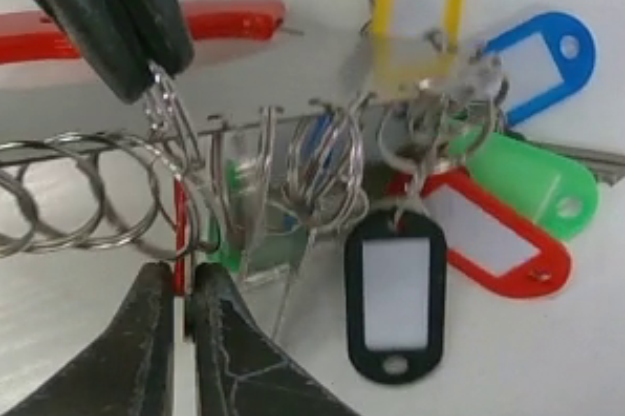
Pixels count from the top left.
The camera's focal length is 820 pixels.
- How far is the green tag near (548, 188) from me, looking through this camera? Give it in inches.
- 7.5 inches.
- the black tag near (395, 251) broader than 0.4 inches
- yep
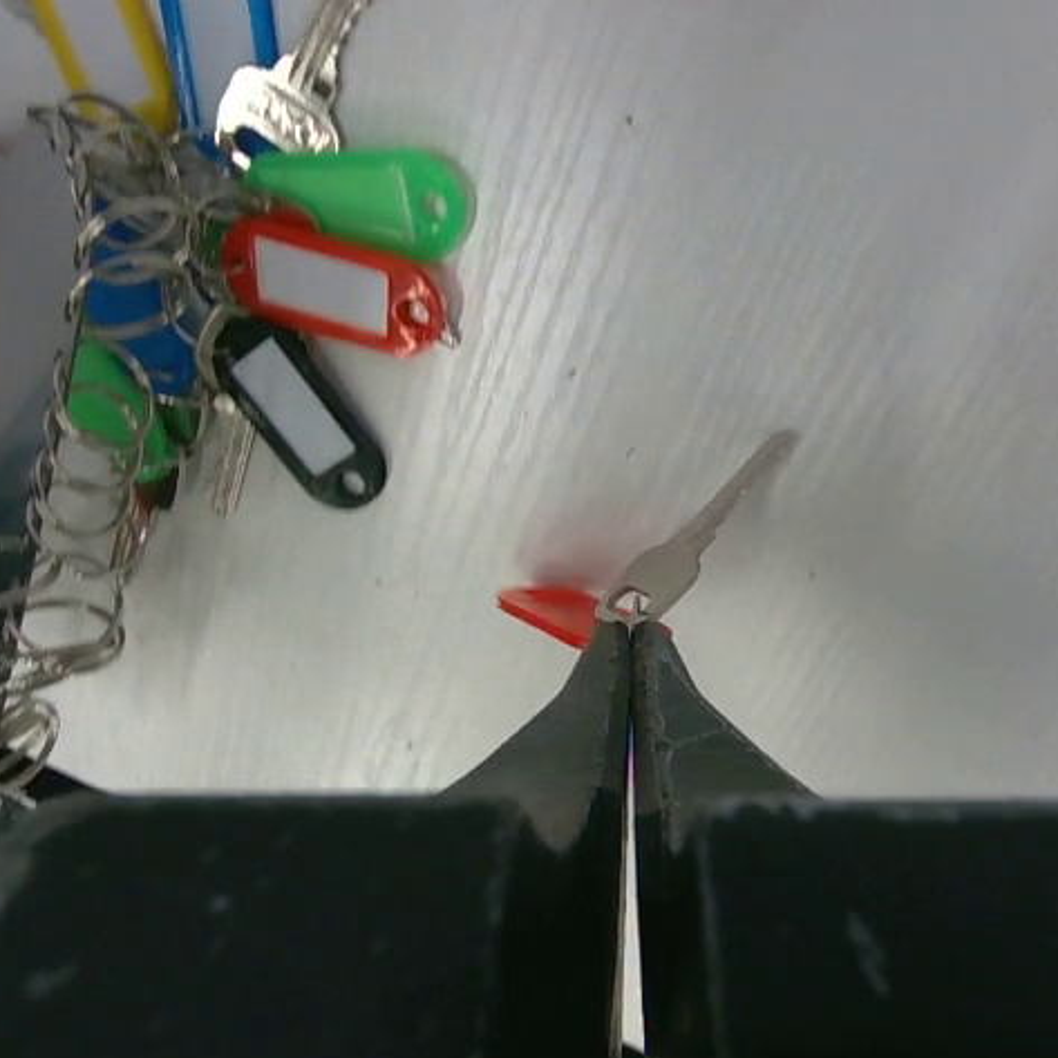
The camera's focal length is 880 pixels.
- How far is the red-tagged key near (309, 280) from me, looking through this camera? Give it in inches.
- 7.1 inches.
